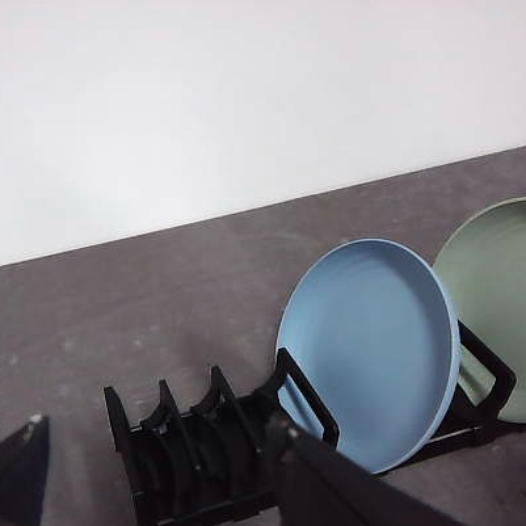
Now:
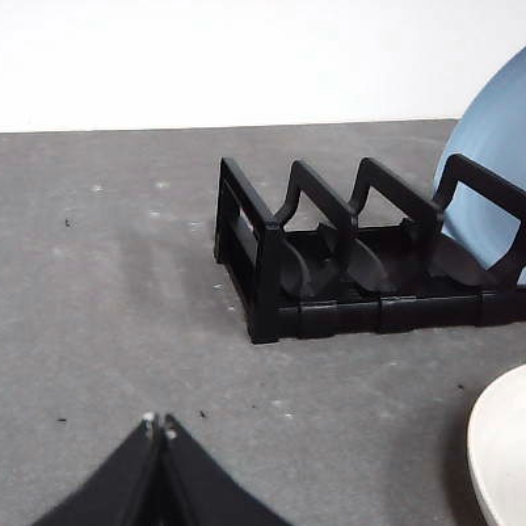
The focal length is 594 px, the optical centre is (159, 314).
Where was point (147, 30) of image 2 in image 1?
[36, 178]
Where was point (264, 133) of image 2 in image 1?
[154, 245]
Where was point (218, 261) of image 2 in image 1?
[117, 451]
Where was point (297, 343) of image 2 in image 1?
out of view
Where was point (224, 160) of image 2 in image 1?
[107, 389]
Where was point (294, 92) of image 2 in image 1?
[176, 198]
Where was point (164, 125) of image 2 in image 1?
[67, 245]
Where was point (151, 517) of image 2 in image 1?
on the gripper
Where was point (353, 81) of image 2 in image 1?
[226, 181]
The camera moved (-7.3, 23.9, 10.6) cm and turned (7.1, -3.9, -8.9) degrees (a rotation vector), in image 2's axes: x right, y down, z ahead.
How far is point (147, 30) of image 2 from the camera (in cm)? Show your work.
Match in image 1: (36, 178)
Lens distortion: small
With the camera's turn undone = (36, 178) rotated by (-7.1, 3.9, 8.9) degrees = (96, 241)
Shift in y = 241 - 30 = 211 px
Pixels from centre = 241 - 314 = -73 px
Depth = (focal length * move down - pixels from centre * move ahead) / shift = (594 * 23.9 - (-73) * 10.6) / 211 = (14196.6 - (-773.8)) / 211 = 14970.4 / 211 = 70.9 cm
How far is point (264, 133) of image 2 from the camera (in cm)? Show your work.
Match in image 1: (154, 245)
Lens distortion: small
With the camera's turn undone = (154, 245) rotated by (-7.1, 3.9, 8.9) degrees = (199, 322)
Shift in y = 322 - 133 = 189 px
Pixels from centre = 322 - 314 = 8 px
Depth = (focal length * move down - pixels from centre * move ahead) / shift = (594 * 23.9 - 8 * 10.6) / 189 = (14196.6 - 84.8) / 189 = 14111.8 / 189 = 74.7 cm
